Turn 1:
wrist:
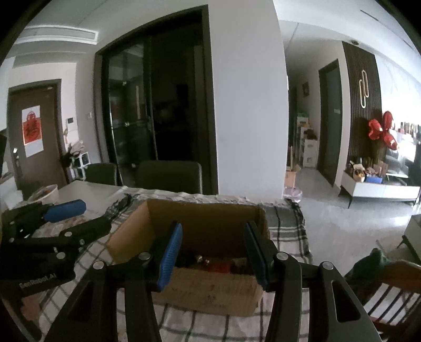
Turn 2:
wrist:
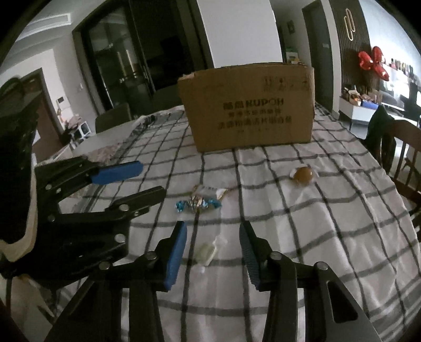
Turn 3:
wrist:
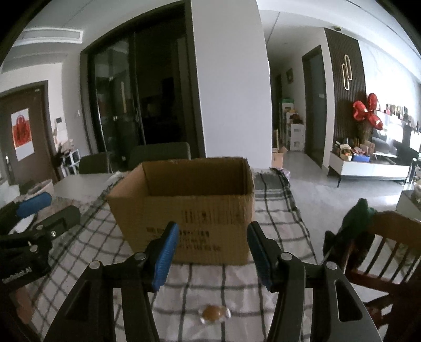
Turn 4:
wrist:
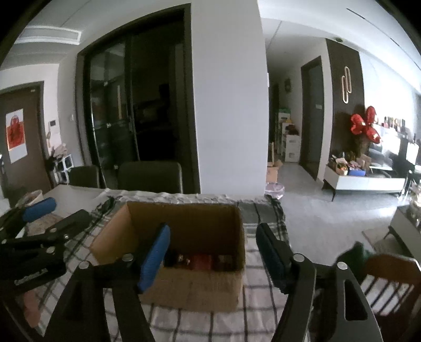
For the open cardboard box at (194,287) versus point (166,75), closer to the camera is the open cardboard box at (194,287).
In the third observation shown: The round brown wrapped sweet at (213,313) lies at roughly 17.0 cm from the camera.
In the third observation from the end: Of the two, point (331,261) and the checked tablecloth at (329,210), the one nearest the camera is point (331,261).
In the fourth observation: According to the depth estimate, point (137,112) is 140.0 cm from the camera.
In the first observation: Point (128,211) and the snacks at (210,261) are 38.1 cm apart.
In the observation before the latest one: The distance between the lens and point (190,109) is 140.1 cm.
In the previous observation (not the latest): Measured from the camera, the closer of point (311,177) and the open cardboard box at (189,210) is the open cardboard box at (189,210).
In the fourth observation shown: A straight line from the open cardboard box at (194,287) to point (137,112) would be 165.6 cm long.
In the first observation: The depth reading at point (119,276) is 6.1 cm.
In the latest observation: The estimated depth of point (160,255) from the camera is 9.2 cm.
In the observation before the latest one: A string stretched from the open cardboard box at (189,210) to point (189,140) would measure 144.0 cm.
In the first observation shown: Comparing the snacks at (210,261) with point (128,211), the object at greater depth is point (128,211).
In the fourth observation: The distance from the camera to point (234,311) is 21.5 cm.
